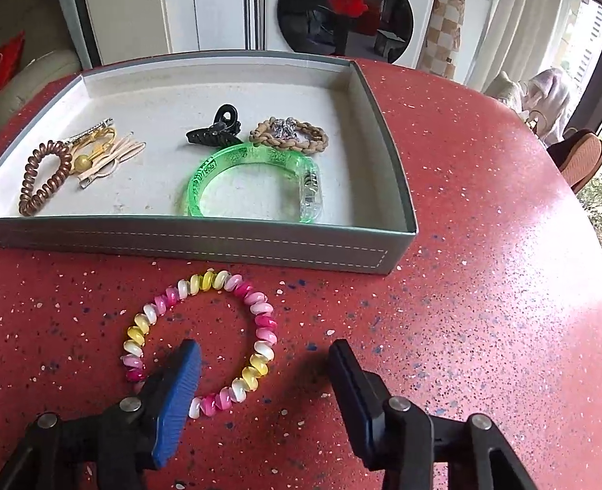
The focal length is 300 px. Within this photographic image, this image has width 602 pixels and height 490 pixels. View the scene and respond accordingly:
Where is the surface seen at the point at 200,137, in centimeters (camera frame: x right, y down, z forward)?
(-6.5, -7.3, 18.1)

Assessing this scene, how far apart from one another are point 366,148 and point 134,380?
0.649 ft

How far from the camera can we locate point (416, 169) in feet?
0.686

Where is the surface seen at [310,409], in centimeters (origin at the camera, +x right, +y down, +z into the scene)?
(0.6, 6.8, 11.1)

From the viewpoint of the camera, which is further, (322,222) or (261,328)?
(322,222)

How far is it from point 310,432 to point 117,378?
0.296ft

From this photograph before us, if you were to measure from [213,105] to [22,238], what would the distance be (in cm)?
18.1

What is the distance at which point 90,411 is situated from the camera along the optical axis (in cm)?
9.3

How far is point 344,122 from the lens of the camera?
22.6 centimetres

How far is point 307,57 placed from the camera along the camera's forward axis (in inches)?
9.45

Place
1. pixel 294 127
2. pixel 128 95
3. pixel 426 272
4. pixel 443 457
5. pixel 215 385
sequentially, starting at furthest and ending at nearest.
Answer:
pixel 128 95, pixel 294 127, pixel 426 272, pixel 215 385, pixel 443 457

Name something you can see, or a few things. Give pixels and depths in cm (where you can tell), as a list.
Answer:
- translucent green bangle (252, 183)
- speckled red round table (488, 330): 14.1 cm
- shallow grey rectangular tray (194, 241): 12.8 cm
- brown coiled hair tie (45, 176)

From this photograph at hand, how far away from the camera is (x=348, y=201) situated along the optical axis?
174 mm

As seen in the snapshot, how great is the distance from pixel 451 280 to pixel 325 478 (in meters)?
0.124

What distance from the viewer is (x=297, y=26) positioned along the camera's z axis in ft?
2.867

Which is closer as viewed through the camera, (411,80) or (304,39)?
(411,80)

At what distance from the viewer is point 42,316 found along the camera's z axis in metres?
0.113

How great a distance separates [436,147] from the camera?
0.234 meters
